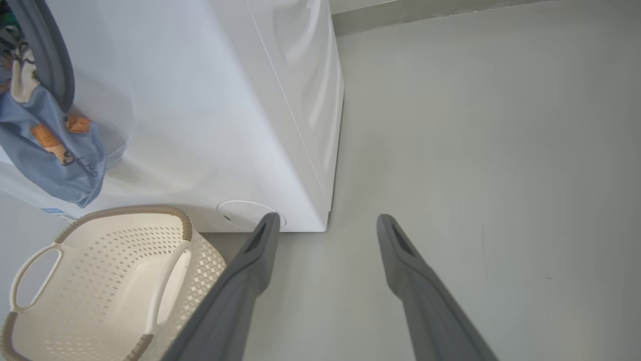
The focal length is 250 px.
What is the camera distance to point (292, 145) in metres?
0.272

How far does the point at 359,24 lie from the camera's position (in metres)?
0.766

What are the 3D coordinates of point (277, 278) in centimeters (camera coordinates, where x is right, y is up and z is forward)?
(-7.0, -16.3, 40.4)

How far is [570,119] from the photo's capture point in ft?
1.386

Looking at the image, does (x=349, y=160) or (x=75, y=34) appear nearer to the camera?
(x=75, y=34)

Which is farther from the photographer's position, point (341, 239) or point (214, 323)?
point (341, 239)

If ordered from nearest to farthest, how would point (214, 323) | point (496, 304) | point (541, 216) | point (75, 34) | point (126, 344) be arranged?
point (214, 323) → point (75, 34) → point (496, 304) → point (541, 216) → point (126, 344)

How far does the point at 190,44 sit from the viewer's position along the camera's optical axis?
169mm

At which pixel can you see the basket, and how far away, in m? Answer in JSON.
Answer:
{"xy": [124, 210], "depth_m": 0.390}

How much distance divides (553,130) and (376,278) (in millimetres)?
403

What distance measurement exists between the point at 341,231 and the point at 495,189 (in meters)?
0.256

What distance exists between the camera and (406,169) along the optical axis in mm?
459

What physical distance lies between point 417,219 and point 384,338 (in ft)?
0.588

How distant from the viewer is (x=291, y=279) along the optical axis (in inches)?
15.59

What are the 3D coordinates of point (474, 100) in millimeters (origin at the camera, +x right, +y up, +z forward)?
(322, 163, 510)

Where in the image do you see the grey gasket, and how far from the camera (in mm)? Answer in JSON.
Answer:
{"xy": [50, 60], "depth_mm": 209}

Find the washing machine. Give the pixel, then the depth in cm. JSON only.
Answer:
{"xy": [200, 101], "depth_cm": 21.0}

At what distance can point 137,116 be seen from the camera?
0.757 feet

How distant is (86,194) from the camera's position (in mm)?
274

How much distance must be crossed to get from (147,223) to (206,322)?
43.9cm
